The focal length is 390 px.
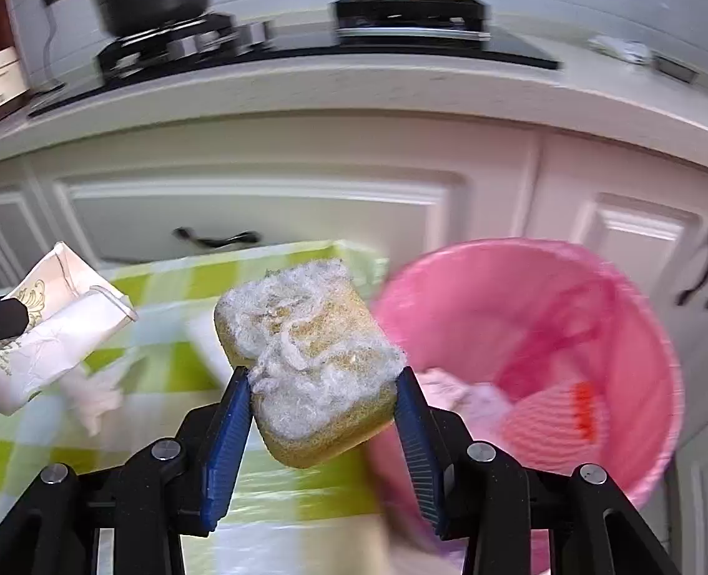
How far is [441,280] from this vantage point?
317 mm

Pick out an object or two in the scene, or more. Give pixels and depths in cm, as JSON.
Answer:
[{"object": "crumpled white tissue", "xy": [95, 396], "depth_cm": 25.5}, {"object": "pink bin", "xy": [570, 384], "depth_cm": 28.8}]

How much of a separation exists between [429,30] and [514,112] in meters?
0.241

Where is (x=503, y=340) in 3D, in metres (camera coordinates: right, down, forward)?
(0.155, 0.055, 0.375)

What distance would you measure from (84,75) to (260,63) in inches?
39.29

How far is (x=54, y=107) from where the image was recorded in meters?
0.405

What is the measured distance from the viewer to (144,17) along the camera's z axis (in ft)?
1.524

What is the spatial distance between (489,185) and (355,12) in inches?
11.86

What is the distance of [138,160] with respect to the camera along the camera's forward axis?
1.355 ft

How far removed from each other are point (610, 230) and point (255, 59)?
16.57 inches

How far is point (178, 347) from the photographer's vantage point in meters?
0.330

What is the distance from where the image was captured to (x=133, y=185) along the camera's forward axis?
0.450m

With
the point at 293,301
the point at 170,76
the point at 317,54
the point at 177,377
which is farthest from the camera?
the point at 170,76

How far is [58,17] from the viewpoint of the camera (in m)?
0.724

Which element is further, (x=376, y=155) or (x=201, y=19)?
(x=201, y=19)

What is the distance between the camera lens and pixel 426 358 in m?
0.359

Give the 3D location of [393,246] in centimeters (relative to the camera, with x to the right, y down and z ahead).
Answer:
(4.4, -4.6, 43.2)
